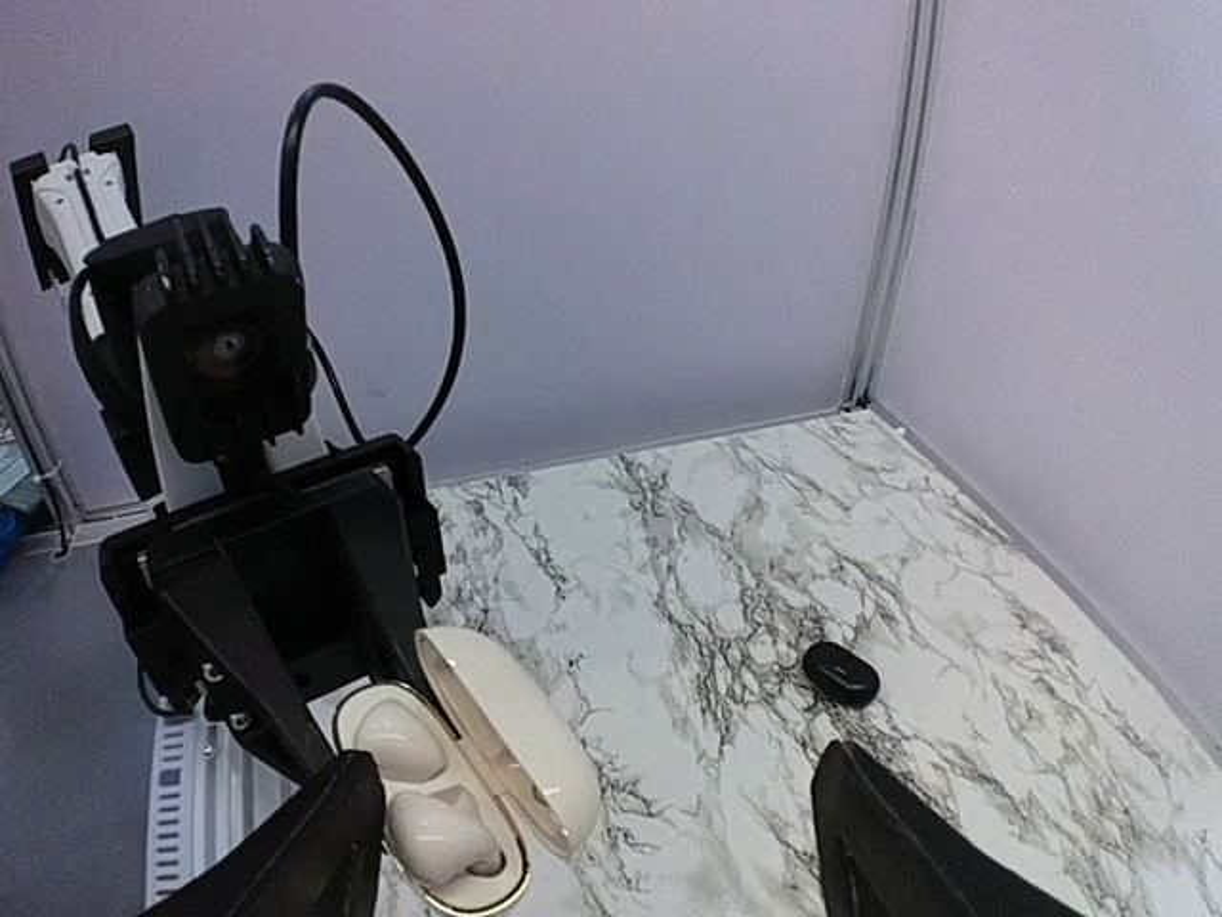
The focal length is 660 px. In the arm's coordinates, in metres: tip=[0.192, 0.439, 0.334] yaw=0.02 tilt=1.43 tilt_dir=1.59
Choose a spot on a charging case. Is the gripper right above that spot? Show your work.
Charging case: at (516, 768)
Going straight down, the gripper lands at: (599, 818)
Offset right in the picture ≈ -0.015 m
Offset up in the picture ≈ 0.009 m
Picture right, in the arm's axes = (cos(yaw), sin(yaw)) = (cos(0.02), sin(0.02)) = (1.000, 0.020)
Picture up, in the arm's axes = (-sin(yaw), cos(yaw)) = (-0.020, 1.000)
Move = offset right × picture right + offset up × picture up = -0.015 × (1.000, 0.020) + 0.009 × (-0.020, 1.000) = (-0.015, 0.009) m
Target = tip + move = (0.192, 0.439) + (-0.015, 0.009) = (0.177, 0.448) m
Length of the move = √((-0.015)² + 0.009²) = 0.017 m
Lined up (within 0.02 m)? 0.017 < 0.02, so yes
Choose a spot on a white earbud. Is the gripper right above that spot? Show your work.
White earbud: at (409, 755)
Going straight down, the gripper lands at: (599, 818)
Offset right in the picture ≈ -0.036 m
Offset up in the picture ≈ 0.012 m
Picture right, in the arm's axes = (cos(yaw), sin(yaw)) = (cos(0.02), sin(0.02)) = (1.000, 0.020)
Picture up, in the arm's axes = (-sin(yaw), cos(yaw)) = (-0.020, 1.000)
Move = offset right × picture right + offset up × picture up = -0.036 × (1.000, 0.020) + 0.012 × (-0.020, 1.000) = (-0.036, 0.011) m
Target = tip + move = (0.192, 0.439) + (-0.036, 0.011) = (0.156, 0.450) m
Length of the move = √((-0.036)² + 0.011²) = 0.038 m
Lined up (within 0.02 m)? 0.038 ≥ 0.02, so no
